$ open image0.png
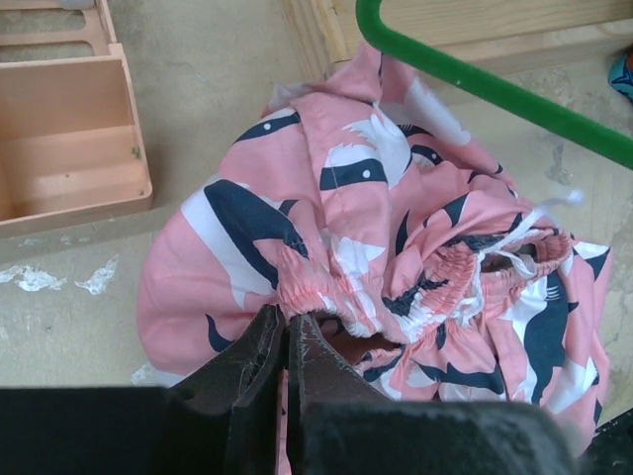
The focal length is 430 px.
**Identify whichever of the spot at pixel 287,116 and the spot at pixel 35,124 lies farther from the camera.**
The spot at pixel 35,124.

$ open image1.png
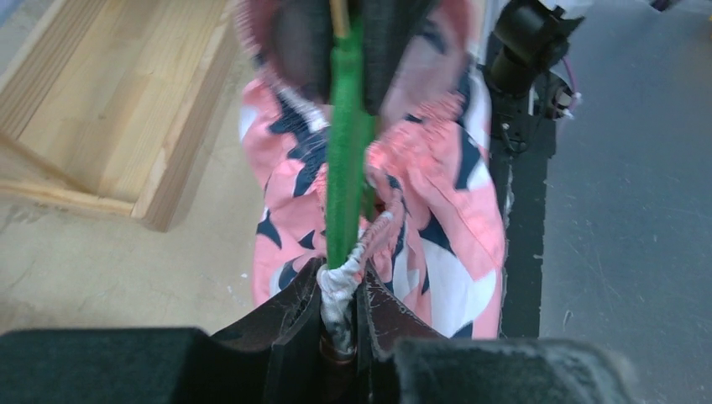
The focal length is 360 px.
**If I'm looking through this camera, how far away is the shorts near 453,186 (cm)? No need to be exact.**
About 21 centimeters.

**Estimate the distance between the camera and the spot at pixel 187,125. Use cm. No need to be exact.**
About 43 centimeters.

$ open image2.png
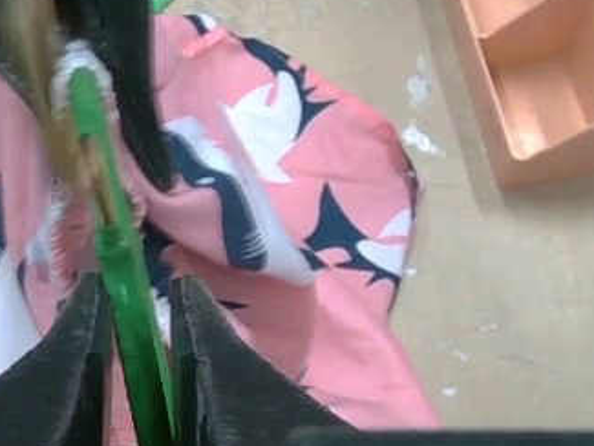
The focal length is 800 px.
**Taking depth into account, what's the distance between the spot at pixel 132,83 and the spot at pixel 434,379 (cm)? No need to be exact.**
About 32 centimeters.

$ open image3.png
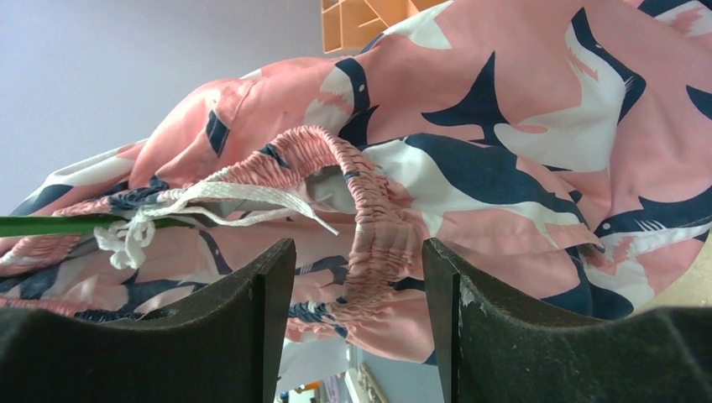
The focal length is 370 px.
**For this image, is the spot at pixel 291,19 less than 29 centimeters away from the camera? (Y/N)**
N.

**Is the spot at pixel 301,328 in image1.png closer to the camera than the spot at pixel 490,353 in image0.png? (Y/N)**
Y.

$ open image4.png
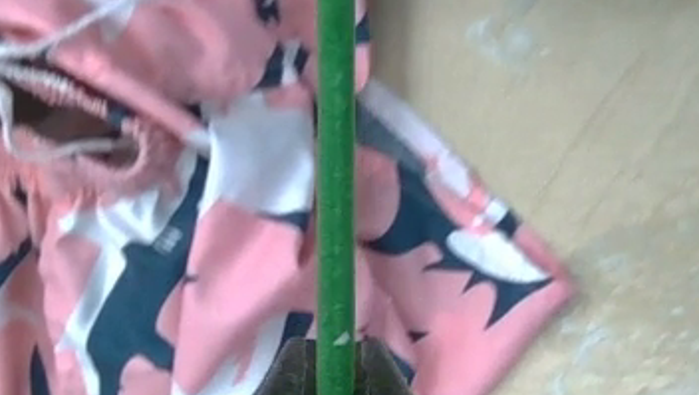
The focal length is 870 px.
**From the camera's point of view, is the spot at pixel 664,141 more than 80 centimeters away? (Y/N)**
N.

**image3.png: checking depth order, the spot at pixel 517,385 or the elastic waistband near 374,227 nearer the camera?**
The spot at pixel 517,385.

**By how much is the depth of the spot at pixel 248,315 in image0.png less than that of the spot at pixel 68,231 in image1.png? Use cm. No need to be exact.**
25 centimeters.

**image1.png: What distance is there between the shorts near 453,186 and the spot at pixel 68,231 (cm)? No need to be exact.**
About 45 centimeters.

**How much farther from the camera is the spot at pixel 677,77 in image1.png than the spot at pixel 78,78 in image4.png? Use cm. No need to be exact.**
27 centimeters.

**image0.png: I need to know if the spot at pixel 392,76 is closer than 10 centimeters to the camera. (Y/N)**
N.

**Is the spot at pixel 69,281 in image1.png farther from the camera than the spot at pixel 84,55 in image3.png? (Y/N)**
N.

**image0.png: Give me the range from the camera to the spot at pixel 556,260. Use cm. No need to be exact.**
About 28 centimeters.

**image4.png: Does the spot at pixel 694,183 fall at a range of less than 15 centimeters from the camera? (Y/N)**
N.

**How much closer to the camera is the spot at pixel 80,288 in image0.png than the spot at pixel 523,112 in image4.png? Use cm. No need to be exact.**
11 centimeters.

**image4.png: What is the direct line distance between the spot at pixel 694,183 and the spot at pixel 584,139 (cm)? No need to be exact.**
About 5 centimeters.

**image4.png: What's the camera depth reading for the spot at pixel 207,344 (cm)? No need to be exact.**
About 33 centimeters.

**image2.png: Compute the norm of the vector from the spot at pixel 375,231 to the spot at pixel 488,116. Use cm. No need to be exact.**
About 10 centimeters.

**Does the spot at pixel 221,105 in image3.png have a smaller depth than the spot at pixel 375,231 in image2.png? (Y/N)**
Y.

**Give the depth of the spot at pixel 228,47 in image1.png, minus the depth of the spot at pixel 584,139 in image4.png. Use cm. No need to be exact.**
13 centimeters.

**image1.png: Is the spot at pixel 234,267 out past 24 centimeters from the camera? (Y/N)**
Y.

